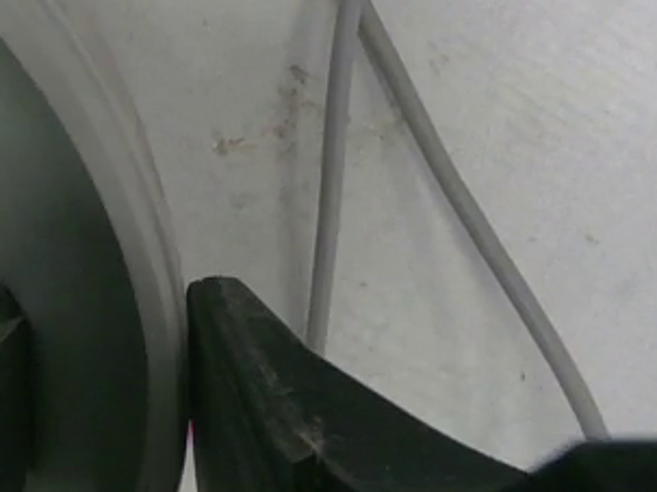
the spot at pixel (374, 371) camera range (m): 0.202
the spot at pixel (584, 215) camera range (m): 0.199
Distance (the spot at pixel (152, 311), the spot at pixel (315, 109)) (m): 0.073
foreground pick, the spot at pixel (651, 315) vs the spot at pixel (152, 311): spot at pixel (152, 311)
